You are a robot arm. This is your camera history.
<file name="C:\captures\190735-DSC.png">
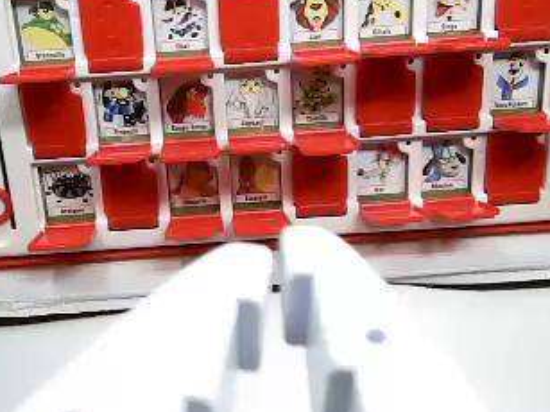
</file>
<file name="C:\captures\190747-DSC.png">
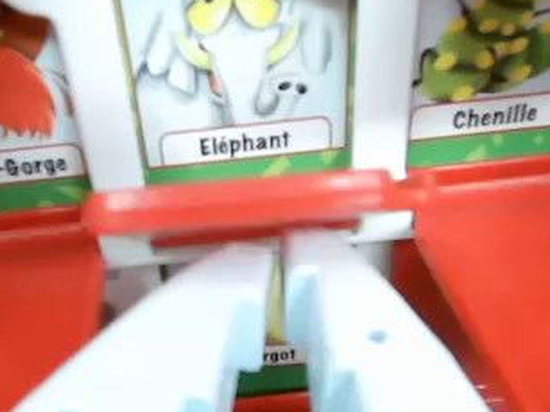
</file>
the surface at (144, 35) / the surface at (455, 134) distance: 0.04m
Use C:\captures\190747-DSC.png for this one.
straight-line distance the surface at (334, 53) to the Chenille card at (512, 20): 0.02m
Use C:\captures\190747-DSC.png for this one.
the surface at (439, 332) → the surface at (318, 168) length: 0.03m
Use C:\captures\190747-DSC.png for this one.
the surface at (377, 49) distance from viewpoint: 0.07m
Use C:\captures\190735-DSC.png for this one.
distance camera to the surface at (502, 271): 0.34m
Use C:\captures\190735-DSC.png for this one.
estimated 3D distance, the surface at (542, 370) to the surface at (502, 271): 0.05m
